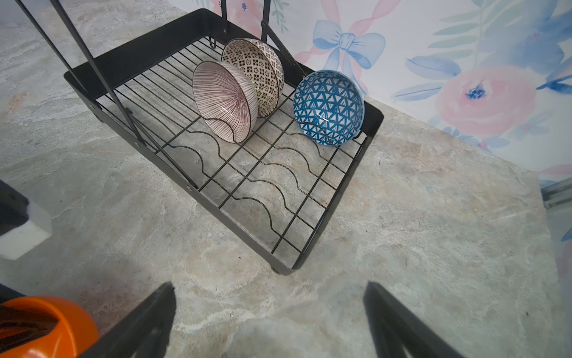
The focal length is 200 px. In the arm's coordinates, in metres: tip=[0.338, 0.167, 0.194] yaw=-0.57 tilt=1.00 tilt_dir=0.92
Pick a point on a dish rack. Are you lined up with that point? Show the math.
Dish rack: at (271, 183)
Spot straight below the gripper: (250, 299)
Offset right in the image ~ 0.024 m
Offset up in the image ~ 0.145 m
Image right, in the arm's axes = (cos(yaw), sin(yaw)) = (cos(-0.57), sin(-0.57)) = (0.842, -0.540)
Image up, in the arm's axes = (-sin(yaw), cos(yaw)) = (0.540, 0.842)
Move = offset right * image right + offset up * image up = 0.024 * (0.842, -0.540) + 0.145 * (0.540, 0.842) = (0.099, 0.109) m
New position = tip + move = (0.338, 0.167) + (0.099, 0.109) = (0.437, 0.276) m
Distance to move = sqrt(0.099**2 + 0.109**2) = 0.147 m
Lined up (within 0.02 m)? 0.147 >= 0.02, so no
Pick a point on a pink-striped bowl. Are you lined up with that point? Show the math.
Pink-striped bowl: at (223, 88)
Spot straight below the gripper: (250, 299)
Offset right in the image ~ -0.059 m
Offset up in the image ~ 0.281 m
Image right, in the arm's axes = (cos(yaw), sin(yaw)) = (cos(-0.57), sin(-0.57)) = (0.842, -0.540)
Image up, in the arm's axes = (-sin(yaw), cos(yaw)) = (0.540, 0.842)
Move = offset right * image right + offset up * image up = -0.059 * (0.842, -0.540) + 0.281 * (0.540, 0.842) = (0.102, 0.268) m
New position = tip + move = (0.338, 0.167) + (0.102, 0.268) = (0.440, 0.435) m
Distance to move = sqrt(0.102**2 + 0.268**2) = 0.287 m
Lined up (within 0.02 m)? 0.287 >= 0.02, so no
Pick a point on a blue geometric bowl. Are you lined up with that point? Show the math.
Blue geometric bowl: at (328, 98)
Spot straight below the gripper: (250, 299)
Offset right in the image ~ 0.121 m
Offset up in the image ~ 0.285 m
Image right, in the arm's axes = (cos(yaw), sin(yaw)) = (cos(-0.57), sin(-0.57)) = (0.842, -0.540)
Image up, in the arm's axes = (-sin(yaw), cos(yaw)) = (0.540, 0.842)
Move = offset right * image right + offset up * image up = 0.121 * (0.842, -0.540) + 0.285 * (0.540, 0.842) = (0.256, 0.175) m
New position = tip + move = (0.338, 0.167) + (0.256, 0.175) = (0.594, 0.342) m
Distance to move = sqrt(0.256**2 + 0.175**2) = 0.310 m
Lined up (within 0.02 m)? 0.310 >= 0.02, so no
